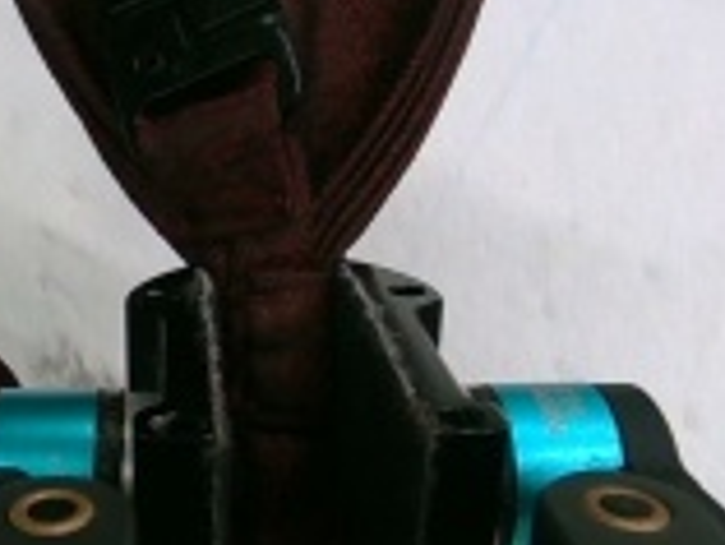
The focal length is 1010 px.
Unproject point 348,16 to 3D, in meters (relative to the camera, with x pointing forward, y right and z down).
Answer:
(0.103, -0.002, -0.026)

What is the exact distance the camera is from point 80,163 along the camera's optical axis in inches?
7.90

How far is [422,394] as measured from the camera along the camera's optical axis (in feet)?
0.27

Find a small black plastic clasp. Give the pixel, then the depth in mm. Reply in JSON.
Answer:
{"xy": [196, 16], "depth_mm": 93}

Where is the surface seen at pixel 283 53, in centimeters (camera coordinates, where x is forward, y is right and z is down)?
(9.4, -0.8, -2.0)

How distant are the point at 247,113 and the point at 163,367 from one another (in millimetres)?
25

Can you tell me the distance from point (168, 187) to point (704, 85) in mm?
169

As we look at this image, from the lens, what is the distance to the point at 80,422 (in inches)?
3.13

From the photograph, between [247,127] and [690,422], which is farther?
[690,422]

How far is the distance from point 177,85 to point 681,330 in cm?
13.8

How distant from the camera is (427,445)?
0.08 meters

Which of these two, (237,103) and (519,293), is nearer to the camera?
(237,103)

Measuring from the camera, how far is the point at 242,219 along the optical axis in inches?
3.85

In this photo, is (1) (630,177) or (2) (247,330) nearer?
(2) (247,330)

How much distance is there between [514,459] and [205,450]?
0.02 meters

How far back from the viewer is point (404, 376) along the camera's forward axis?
85mm

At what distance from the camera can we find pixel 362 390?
9.3 cm

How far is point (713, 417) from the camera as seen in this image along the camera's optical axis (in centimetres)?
19.7

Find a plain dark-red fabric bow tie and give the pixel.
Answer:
[302,16]
